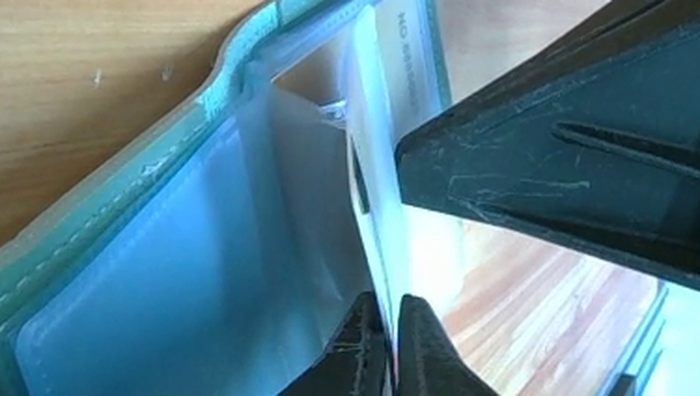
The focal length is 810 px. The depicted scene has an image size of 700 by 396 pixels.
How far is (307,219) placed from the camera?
15.3cm

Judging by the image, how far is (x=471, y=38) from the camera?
0.809 feet

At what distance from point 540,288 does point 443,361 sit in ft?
0.839

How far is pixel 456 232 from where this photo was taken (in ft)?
0.709

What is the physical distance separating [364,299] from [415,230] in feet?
0.184

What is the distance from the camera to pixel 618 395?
0.529 meters

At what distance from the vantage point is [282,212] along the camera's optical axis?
0.504 ft

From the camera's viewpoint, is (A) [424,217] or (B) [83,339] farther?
(A) [424,217]

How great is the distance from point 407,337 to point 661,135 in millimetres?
82

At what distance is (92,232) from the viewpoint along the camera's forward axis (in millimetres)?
113

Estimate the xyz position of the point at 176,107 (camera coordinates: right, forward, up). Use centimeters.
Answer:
(-2.8, 13.5, 1.5)

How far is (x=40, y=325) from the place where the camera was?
104 millimetres

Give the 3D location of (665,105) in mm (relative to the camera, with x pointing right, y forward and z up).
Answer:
(65, 163, 19)

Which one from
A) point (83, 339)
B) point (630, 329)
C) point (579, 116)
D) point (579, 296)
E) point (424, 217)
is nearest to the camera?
point (83, 339)

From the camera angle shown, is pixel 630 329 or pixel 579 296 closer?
pixel 579 296

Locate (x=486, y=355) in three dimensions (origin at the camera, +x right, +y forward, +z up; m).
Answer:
(0.050, 0.294, -0.058)

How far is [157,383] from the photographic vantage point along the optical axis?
125 mm

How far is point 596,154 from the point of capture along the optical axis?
0.168m

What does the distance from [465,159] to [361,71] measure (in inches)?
1.13

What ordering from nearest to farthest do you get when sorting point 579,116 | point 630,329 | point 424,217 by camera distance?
point 579,116
point 424,217
point 630,329

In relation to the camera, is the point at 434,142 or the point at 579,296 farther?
the point at 579,296
